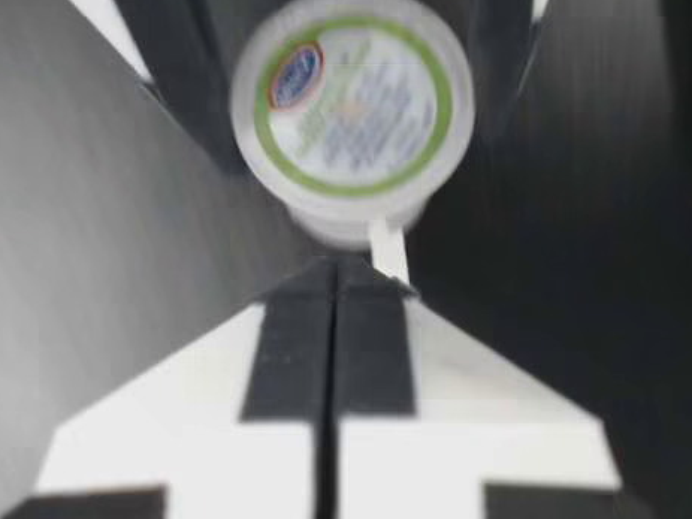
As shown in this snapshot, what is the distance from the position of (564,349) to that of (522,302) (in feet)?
0.05

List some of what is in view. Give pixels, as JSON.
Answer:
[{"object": "capsule", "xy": [351, 99]}]

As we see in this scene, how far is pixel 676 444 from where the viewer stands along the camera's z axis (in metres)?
0.23

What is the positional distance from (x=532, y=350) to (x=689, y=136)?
0.07 meters

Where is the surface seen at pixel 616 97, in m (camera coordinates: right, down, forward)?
(0.070, -0.042, 0.250)

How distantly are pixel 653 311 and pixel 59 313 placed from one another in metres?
0.15

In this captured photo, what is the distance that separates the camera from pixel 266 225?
254 millimetres

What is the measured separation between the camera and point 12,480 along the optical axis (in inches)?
9.73

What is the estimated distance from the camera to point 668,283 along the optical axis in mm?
240

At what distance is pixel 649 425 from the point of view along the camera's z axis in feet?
0.77

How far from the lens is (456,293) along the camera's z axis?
0.802 ft

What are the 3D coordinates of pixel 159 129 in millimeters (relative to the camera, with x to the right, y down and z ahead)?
(-51, -36, 262)

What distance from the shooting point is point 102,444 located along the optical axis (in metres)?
0.07

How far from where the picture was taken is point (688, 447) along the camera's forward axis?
23.3cm

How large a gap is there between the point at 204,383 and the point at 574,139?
0.19 m
